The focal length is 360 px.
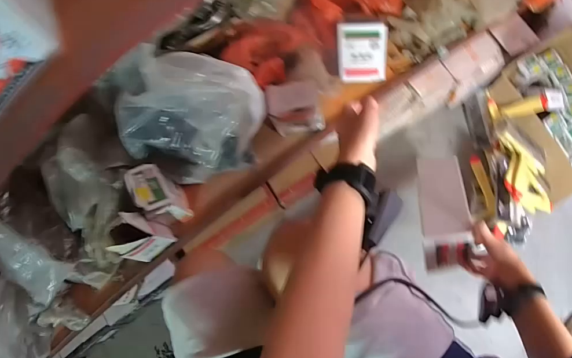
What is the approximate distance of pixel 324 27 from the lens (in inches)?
20.59

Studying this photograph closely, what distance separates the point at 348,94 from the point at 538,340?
1.557ft

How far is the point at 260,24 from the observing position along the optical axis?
529 mm

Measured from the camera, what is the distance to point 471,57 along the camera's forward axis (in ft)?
2.332

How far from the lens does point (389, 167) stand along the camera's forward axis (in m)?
0.819

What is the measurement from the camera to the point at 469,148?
31.90 inches

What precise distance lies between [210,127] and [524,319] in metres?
0.513

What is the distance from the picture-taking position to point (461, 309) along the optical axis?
0.737 metres

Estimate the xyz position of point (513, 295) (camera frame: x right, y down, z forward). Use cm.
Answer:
(31.3, 16.9, 40.8)

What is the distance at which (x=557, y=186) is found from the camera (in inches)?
27.84

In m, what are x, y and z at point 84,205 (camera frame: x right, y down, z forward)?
(-0.321, 0.039, 0.495)

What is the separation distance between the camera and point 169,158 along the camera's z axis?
52.7 cm

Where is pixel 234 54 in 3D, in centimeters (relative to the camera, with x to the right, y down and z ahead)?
(-8.1, -17.9, 49.8)

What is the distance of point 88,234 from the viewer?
1.731ft

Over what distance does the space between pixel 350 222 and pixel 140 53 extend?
1.160 ft
